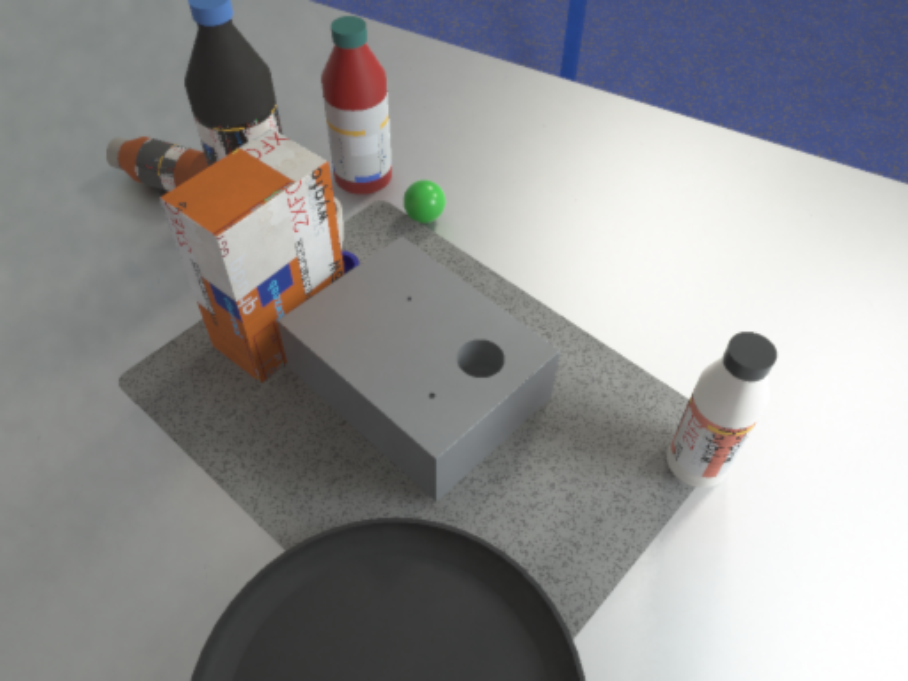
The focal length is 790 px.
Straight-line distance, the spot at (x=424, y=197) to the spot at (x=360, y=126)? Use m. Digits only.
0.085
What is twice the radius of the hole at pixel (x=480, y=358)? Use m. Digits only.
0.035
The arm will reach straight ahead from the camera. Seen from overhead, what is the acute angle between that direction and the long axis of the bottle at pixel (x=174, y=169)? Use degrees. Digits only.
70
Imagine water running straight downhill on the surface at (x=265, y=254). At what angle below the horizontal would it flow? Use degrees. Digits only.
90
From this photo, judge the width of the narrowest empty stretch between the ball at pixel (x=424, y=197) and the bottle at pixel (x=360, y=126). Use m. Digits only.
0.039
